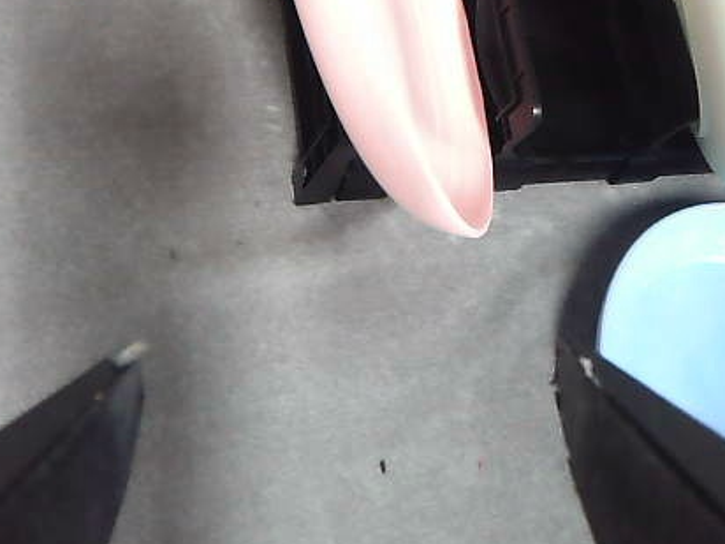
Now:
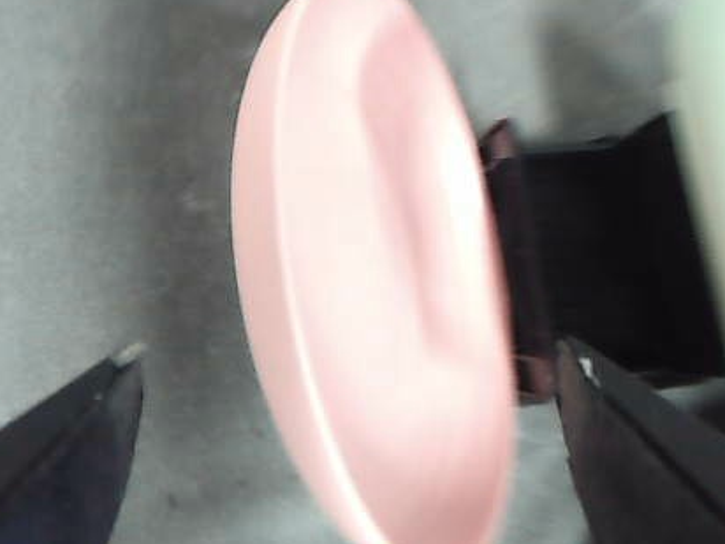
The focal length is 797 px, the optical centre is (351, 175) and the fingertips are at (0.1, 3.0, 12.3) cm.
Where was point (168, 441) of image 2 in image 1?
[168, 203]
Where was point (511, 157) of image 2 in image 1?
out of view
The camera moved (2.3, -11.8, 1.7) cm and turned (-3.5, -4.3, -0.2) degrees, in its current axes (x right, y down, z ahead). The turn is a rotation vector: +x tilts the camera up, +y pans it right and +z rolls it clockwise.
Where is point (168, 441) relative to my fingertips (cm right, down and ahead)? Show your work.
Same point in image 1: (168, 203)
Lens distortion: small
Without the rotation = (168, 203) rotated by (3.5, 4.3, 0.2) degrees = (230, 154)
Disparity in y = 154 - 441 = -287 px
Pixels from centre = 154 - 175 = -21 px
Depth = (focal length * move down - pixels from centre * move ahead) / disparity = (797 * (-11.8) - (-21) * 1.7) / (-287) = (-9404.6 - (-35.7)) / (-287) = -9368.9 / (-287) = 32.6 cm
Right of the camera = (x - centre x) * depth / focal length = (168 - 351) * 32.6 / 797 = -7.5 cm
Down from the camera = (y - centre y) * depth / focal length = (441 - 175) * 32.6 / 797 = 10.9 cm
From the fingertips = (right, down, depth) - fingertips = (-7.5, 10.9, 32.6) - (0.1, 3.0, 12.3) = (-7.6, 7.9, 20.3) cm
Between the fingers? no
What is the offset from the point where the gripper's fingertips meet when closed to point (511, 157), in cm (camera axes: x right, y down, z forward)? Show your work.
Same point in image 1: out of view, so can't triangulate
Depth ≈ 31.4 cm
Right of the camera = (x - centre x) * depth / focal length = (511 - 351) * 31.4 / 797 = 6.3 cm
Down from the camera = (y - centre y) * depth / focal length = (157 - 175) * 31.4 / 797 = -0.7 cm
From the fingertips = (right, down, depth) - fingertips = (6.3, -0.7, 31.4) - (0.1, 3.0, 12.3) = (6.2, -3.7, 19.1) cm
Between the fingers? no
